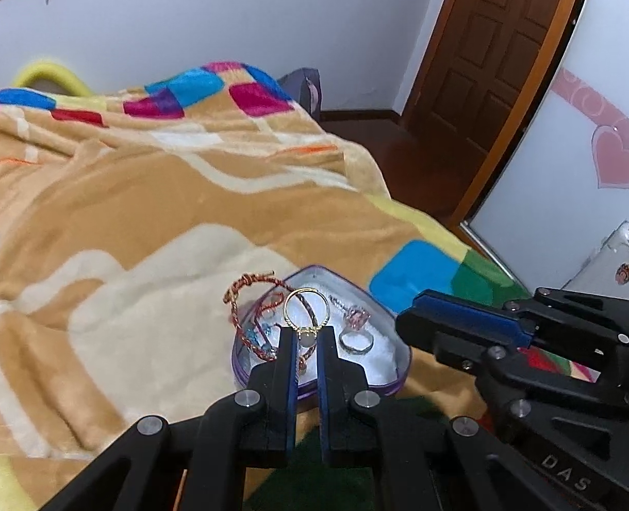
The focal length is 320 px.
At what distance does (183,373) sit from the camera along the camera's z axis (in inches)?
6.76

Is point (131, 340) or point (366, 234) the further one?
point (366, 234)

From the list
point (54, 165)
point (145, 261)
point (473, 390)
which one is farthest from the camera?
point (54, 165)

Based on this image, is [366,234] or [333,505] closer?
[333,505]

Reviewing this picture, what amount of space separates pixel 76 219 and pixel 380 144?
70.45 inches

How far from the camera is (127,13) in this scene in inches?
29.78

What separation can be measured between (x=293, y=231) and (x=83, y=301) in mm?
180

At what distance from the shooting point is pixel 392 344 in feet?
0.591

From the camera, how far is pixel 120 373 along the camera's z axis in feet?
0.515

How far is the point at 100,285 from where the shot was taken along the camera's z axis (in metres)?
0.188

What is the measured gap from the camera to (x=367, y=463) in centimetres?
6.7

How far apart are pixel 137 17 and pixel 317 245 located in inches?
48.24

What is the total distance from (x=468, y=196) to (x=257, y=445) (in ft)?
4.166

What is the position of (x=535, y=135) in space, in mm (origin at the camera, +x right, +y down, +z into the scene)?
(771, -416, 847)

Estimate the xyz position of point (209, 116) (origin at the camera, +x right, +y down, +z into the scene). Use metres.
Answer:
(-0.199, -0.265, 0.542)

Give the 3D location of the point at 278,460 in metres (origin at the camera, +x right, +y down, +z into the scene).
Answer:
(-0.009, 0.051, 0.067)

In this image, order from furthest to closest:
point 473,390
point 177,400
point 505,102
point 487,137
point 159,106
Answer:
point 487,137, point 505,102, point 159,106, point 473,390, point 177,400

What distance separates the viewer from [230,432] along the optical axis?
0.064 meters

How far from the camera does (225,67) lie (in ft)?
1.910

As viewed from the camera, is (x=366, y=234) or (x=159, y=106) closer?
(x=366, y=234)

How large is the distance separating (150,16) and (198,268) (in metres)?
1.217

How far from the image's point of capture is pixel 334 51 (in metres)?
1.435

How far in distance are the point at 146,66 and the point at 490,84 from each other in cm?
171.5
